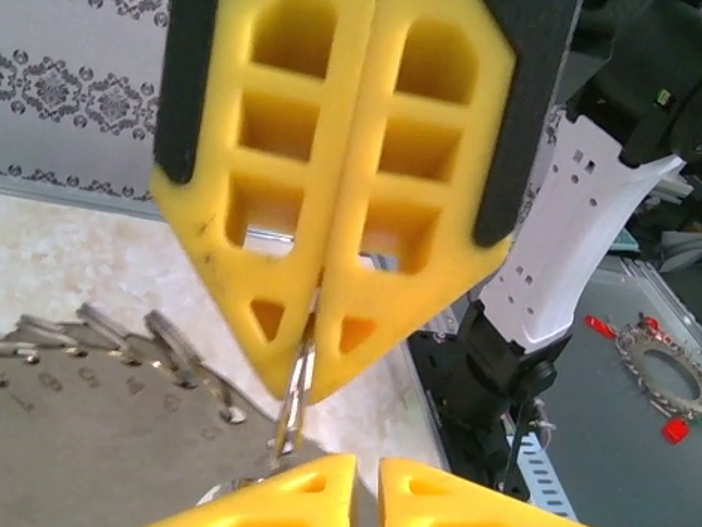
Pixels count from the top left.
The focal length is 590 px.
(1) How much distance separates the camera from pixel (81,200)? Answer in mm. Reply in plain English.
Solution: Pixel (81,200) appears at a camera distance of 634 mm.
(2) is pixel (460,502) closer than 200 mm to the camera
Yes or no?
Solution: yes
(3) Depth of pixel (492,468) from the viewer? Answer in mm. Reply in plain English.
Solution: The camera is separated from pixel (492,468) by 527 mm.
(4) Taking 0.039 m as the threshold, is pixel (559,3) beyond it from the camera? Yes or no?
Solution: yes
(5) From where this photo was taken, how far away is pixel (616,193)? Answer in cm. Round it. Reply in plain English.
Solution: From the lens, pixel (616,193) is about 36 cm away.
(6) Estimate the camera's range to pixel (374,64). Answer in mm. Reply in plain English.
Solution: From where the picture was taken, pixel (374,64) is about 77 mm away.
